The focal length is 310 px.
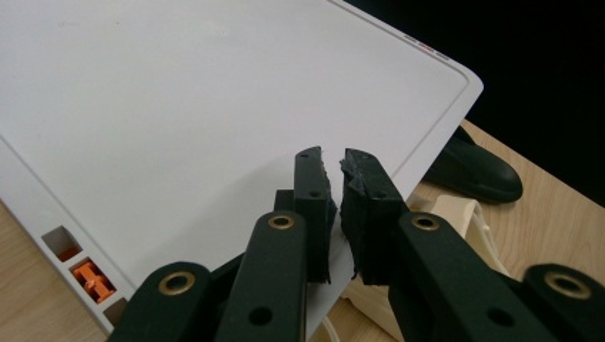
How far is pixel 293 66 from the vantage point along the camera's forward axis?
169 mm

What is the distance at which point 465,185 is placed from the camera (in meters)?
0.370

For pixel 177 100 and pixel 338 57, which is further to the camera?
pixel 338 57

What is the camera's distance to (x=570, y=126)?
560 mm

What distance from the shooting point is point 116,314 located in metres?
0.072

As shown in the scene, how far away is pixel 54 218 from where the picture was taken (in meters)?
0.081

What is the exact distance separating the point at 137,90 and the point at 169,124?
25mm

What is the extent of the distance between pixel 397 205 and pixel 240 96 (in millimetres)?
96

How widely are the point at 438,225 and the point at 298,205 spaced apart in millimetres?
33

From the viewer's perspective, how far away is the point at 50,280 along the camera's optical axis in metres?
0.220

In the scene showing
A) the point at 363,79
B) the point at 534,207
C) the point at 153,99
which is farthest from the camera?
the point at 534,207

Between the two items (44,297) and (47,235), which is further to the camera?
(44,297)

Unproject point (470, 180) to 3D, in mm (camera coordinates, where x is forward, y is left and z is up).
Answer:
(367, -202, -12)

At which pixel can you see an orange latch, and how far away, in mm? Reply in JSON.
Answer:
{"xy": [89, 278], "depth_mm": 75}

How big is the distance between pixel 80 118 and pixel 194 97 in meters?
0.043

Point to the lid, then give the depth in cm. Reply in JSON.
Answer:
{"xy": [216, 107], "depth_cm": 13.4}

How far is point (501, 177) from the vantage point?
38.2 cm

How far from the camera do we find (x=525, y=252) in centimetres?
34.9

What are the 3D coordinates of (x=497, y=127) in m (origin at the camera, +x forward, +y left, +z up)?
(0.665, -0.425, 0.093)
